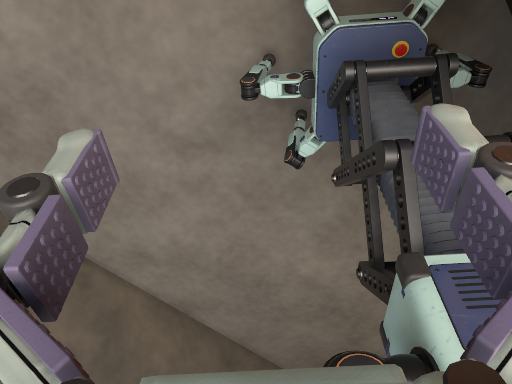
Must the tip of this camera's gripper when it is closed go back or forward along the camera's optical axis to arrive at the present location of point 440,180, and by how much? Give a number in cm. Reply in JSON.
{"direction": "back", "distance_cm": 1.8}

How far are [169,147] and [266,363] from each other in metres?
1.898

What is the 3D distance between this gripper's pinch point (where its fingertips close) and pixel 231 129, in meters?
1.506

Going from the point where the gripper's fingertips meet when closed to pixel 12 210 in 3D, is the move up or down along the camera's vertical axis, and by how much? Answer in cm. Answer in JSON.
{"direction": "down", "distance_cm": 2.2}

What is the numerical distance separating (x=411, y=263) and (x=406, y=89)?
0.738 m

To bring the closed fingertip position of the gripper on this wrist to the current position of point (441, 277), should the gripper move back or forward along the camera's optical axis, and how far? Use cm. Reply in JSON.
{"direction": "forward", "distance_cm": 38.3}

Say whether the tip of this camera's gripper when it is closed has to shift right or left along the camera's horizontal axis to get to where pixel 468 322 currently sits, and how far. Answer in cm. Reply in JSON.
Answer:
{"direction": "right", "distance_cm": 25.1}

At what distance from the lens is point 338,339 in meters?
2.710

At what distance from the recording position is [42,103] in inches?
60.31

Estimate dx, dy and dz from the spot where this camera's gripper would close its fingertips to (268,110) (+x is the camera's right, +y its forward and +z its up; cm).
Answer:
(4.8, 143.0, 30.6)

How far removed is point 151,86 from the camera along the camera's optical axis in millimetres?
1495

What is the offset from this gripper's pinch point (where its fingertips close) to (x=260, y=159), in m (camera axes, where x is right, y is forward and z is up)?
(0.018, 1.583, 0.125)

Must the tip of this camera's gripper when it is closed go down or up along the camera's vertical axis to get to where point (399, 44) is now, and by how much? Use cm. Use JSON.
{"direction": "up", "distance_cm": 39.8}

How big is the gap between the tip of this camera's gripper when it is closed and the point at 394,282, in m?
0.514

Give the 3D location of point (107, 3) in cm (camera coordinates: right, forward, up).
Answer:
(-49.0, 130.4, 62.2)

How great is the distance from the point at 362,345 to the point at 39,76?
252.1cm

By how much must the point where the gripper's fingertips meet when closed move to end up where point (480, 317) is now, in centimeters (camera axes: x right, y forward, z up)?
(26.8, 33.6, -16.8)

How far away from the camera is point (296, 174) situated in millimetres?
1779

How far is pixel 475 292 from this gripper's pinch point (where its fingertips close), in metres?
0.478

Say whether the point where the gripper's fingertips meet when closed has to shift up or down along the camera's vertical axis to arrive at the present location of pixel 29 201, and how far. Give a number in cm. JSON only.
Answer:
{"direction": "down", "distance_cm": 2.0}
